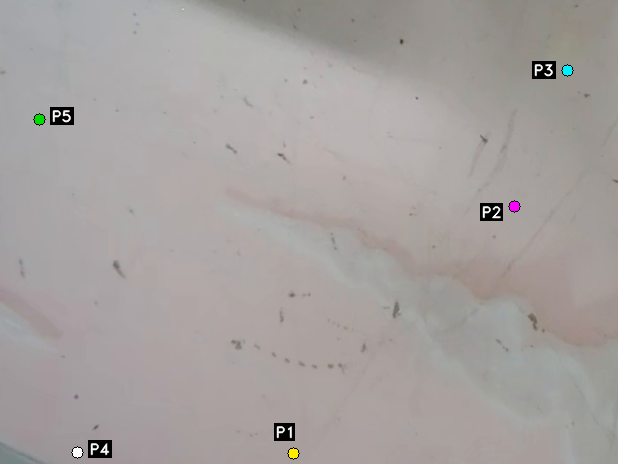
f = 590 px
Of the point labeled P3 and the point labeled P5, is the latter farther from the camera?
yes

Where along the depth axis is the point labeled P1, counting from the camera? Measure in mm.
291 mm

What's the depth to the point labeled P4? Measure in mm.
338 mm

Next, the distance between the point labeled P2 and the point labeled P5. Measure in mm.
211 mm

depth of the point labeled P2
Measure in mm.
222 mm

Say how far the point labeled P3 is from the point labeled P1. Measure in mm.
198 mm

